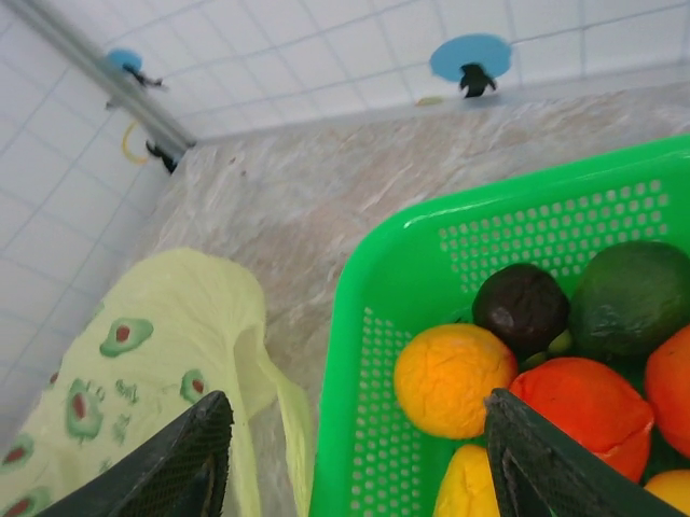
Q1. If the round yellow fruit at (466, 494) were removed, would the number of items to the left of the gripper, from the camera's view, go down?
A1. no

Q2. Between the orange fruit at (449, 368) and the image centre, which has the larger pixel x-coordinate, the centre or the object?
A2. the object

